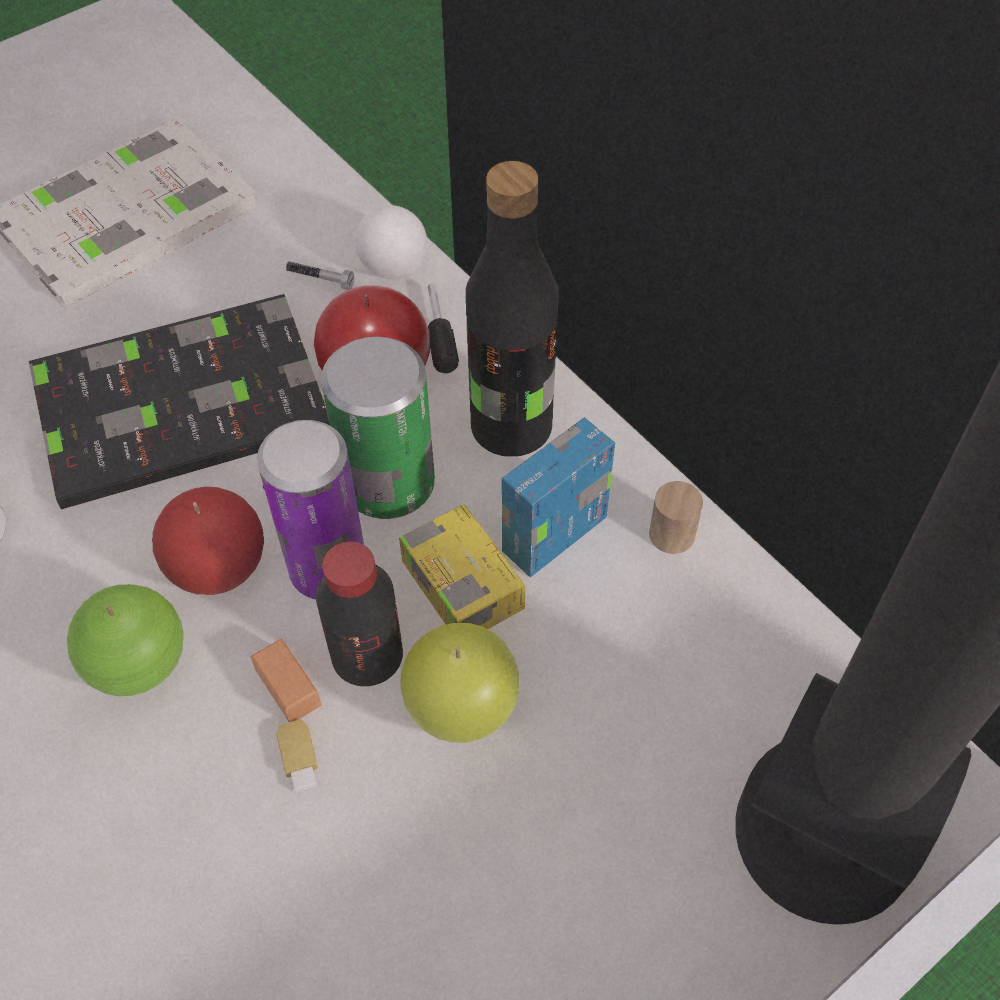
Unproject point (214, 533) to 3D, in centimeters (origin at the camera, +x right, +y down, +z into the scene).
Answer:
(-18.0, 2.1, 77.9)

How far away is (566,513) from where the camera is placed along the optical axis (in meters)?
0.81

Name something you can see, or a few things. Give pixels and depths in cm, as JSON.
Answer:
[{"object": "bottle", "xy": [511, 321], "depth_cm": 77.4}, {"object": "box", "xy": [556, 496], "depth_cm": 77.7}]

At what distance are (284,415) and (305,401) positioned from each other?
0.76 inches

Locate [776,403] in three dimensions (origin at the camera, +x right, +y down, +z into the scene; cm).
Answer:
(30.9, -10.8, 138.2)

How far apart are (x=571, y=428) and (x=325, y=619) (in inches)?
7.86

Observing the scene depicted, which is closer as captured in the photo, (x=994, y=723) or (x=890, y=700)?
(x=890, y=700)

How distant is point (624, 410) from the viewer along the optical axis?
5.506 ft

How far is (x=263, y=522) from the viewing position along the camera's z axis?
0.86 m

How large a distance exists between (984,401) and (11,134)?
3.185 ft

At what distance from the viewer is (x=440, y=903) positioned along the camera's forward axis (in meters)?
0.71

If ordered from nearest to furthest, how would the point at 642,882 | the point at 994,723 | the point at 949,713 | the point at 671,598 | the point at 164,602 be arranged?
the point at 949,713 → the point at 642,882 → the point at 164,602 → the point at 671,598 → the point at 994,723

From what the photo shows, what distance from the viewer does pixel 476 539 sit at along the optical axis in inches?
31.96

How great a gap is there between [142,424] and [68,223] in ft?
0.74

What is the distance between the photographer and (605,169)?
1410mm

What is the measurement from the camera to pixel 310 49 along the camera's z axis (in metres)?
2.52

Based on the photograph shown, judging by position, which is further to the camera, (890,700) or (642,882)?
(642,882)

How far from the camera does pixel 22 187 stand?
41.52 inches
